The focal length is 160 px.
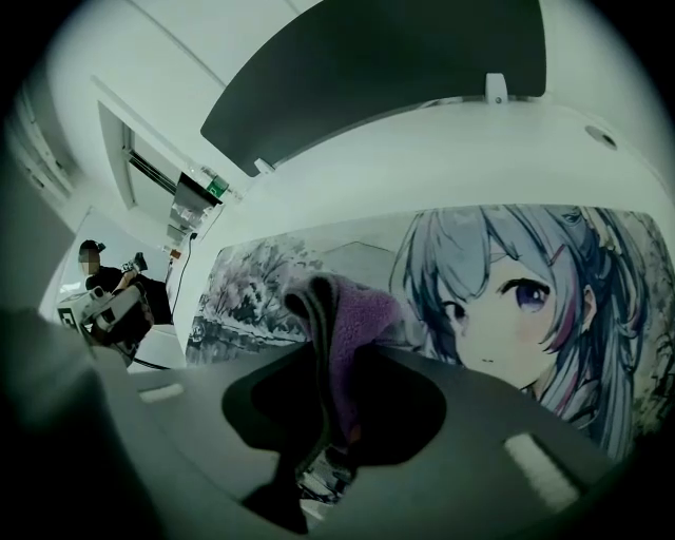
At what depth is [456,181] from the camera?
0.413ft

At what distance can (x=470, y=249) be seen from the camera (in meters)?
0.099

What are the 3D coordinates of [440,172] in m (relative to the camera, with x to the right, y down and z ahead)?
(0.109, -0.098, 0.139)

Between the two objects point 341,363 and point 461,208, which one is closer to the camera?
point 341,363

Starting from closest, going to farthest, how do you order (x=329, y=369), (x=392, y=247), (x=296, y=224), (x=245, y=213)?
(x=329, y=369) → (x=392, y=247) → (x=296, y=224) → (x=245, y=213)

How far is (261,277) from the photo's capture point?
21.3cm

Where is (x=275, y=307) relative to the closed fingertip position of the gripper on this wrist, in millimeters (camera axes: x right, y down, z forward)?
(-65, -3, 66)

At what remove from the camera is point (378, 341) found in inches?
4.20

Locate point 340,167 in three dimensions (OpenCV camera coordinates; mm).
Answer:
(3, -159, 239)

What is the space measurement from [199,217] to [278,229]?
3.093 ft

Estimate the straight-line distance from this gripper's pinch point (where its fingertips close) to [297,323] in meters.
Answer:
0.053

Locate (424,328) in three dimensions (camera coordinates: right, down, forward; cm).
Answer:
(5.8, 4.3, 9.5)

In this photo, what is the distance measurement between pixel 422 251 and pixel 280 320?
0.504 ft

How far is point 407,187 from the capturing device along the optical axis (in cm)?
15.3

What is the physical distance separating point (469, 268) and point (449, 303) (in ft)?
0.097

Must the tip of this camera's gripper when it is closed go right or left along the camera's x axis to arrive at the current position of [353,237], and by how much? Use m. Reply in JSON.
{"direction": "right", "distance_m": 0.023}

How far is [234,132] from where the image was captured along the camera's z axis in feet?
1.031

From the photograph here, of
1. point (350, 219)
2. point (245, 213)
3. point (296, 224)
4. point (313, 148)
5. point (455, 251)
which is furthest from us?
point (245, 213)

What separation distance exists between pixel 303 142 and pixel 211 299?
0.427 meters

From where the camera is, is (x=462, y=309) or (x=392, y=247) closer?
(x=462, y=309)

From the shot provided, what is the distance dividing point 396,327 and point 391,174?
17.0cm

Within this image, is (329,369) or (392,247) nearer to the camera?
(329,369)

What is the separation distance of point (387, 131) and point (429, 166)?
0.144 meters

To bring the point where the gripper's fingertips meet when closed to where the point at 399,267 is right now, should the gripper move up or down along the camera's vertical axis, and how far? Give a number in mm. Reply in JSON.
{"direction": "up", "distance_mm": 50}

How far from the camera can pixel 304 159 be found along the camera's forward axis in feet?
1.127

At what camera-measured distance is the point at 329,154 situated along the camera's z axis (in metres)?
0.286

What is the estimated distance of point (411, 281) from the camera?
113mm
